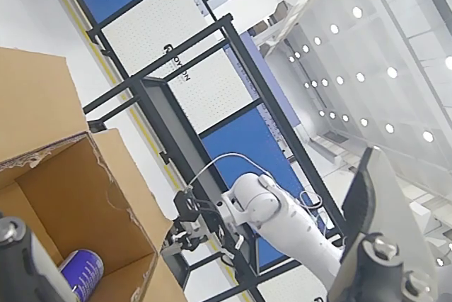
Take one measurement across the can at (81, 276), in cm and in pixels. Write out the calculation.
True size ≈ 5.9 cm
Edges: (63, 263), (94, 287)
Apparent size = √((94 − 63)² + (287 − 263)²) = 39 px
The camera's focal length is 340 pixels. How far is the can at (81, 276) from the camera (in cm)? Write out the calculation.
Distance from the camera = focal length × true size ÷ apparent size = 340 × 5.9 ÷ 39 = 51.4 cm
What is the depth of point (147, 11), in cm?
308.8
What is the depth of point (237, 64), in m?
3.138
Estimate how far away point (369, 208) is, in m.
0.095
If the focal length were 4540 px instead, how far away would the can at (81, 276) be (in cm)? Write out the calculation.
Distance from the camera = focal length × true size ÷ apparent size = 4540 × 5.9 ÷ 39 = 686.8 cm
